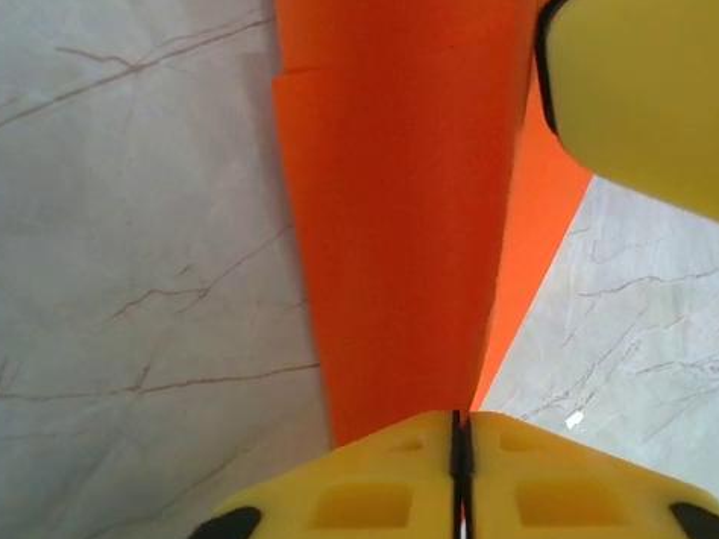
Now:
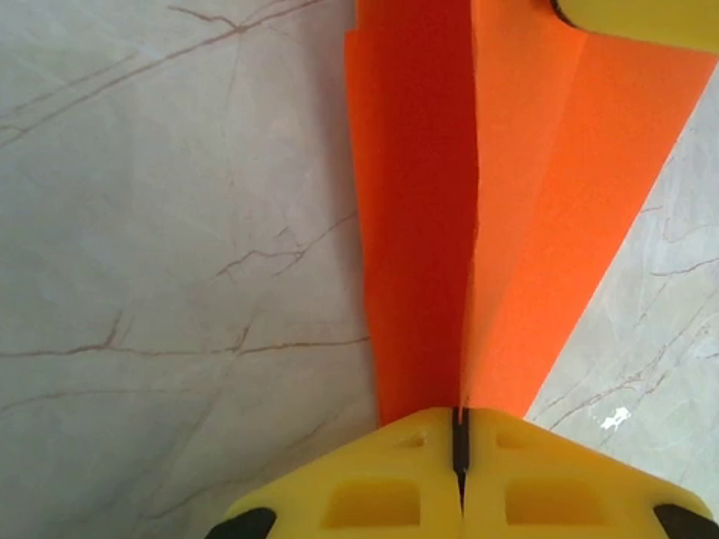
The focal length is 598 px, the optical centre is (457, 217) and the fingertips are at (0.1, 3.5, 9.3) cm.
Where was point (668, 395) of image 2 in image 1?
[597, 411]
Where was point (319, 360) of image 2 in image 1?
[226, 395]
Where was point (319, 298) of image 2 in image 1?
[225, 333]
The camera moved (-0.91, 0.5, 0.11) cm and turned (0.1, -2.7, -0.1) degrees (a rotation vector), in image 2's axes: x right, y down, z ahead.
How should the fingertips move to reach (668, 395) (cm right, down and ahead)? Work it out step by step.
Match in image 1: (597, 411)
Lens distortion: small
With the camera's turn undone = (597, 411) rotated by (-0.1, 2.7, 0.1) degrees = (627, 415)
Shift in x = 627 - 668 = -41 px
Pixels from centre = 627 - 457 = 170 px
Depth = (focal length * move right - pixels from centre * move ahead) / shift = (598 * (-0.91) - 170 * 0.11) / (-41) = (-544.18 - 18.7) / (-41) = -562.88 / (-41) = 13.7 cm
Right of the camera = (x - centre x) * depth / focal length = (668 - 457) * 13.7 / 598 = 4.8 cm
Down from the camera = (y - centre y) * depth / focal length = (395 - 217) * 13.7 / 598 = 4.1 cm
Offset = (right, down, depth) - fingertips = (4.8, 4.1, 13.7) - (0.1, 3.5, 9.3) = (4.7, 0.6, 4.4) cm
Between the fingers? no
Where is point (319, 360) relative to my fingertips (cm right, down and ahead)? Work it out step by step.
Match in image 1: (226, 395)
Lens distortion: small
With the camera's turn undone = (226, 395) rotated by (-0.1, 2.7, 0.1) degrees = (257, 393)
Shift in x = 257 - 319 = -62 px
Pixels from centre = 257 - 457 = -200 px
Depth = (focal length * move right - pixels from centre * move ahead) / shift = (598 * (-0.91) - (-200) * 0.11) / (-62) = (-544.18 - (-22)) / (-62) = -522.18 / (-62) = 8.4 cm
Right of the camera = (x - centre x) * depth / focal length = (319 - 457) * 8.4 / 598 = -1.9 cm
Down from the camera = (y - centre y) * depth / focal length = (360 - 217) * 8.4 / 598 = 2.0 cm
Offset = (right, down, depth) - fingertips = (-1.9, 2.0, 8.4) - (0.1, 3.5, 9.3) = (-2.0, -1.5, -0.9) cm
Between the fingers? maybe
